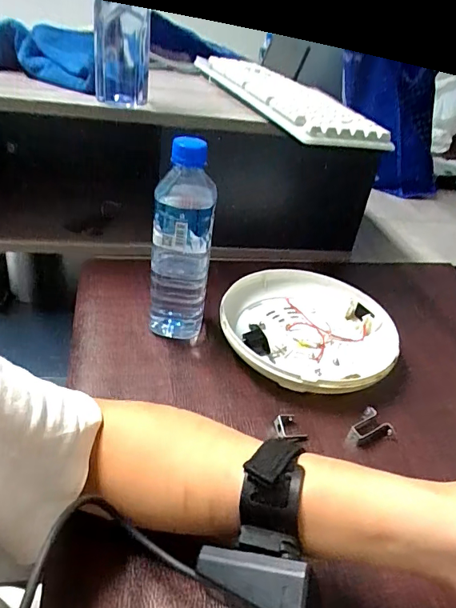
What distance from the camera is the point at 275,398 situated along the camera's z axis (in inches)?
18.46

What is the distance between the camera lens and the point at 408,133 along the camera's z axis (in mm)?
1109

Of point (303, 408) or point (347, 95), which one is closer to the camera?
point (303, 408)

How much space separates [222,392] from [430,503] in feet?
0.825

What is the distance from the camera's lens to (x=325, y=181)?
0.579 metres

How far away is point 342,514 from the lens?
0.844ft

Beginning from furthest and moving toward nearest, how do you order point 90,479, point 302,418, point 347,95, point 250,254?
point 347,95, point 250,254, point 302,418, point 90,479

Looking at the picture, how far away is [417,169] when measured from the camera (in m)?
1.076

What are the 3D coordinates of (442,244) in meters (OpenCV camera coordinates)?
(0.429, -0.119, 0.909)

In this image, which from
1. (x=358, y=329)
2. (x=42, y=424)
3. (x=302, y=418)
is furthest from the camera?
(x=358, y=329)

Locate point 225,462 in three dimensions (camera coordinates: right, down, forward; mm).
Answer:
(-2, 103, 294)

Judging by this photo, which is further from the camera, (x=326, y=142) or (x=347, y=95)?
(x=347, y=95)

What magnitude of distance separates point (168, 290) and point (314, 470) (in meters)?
0.274

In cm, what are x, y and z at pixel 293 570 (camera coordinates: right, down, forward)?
(3.6, 14.7, 24.9)

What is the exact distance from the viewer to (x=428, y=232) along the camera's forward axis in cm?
93.1

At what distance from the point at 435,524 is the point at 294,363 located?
0.272m

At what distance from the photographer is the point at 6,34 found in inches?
23.77

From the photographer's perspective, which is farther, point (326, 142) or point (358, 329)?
point (358, 329)

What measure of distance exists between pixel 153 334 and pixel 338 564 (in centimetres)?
30.2

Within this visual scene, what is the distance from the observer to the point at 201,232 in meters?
0.450

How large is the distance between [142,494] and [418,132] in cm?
114.4

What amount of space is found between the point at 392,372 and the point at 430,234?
550 millimetres

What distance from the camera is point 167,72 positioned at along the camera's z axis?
70.1cm
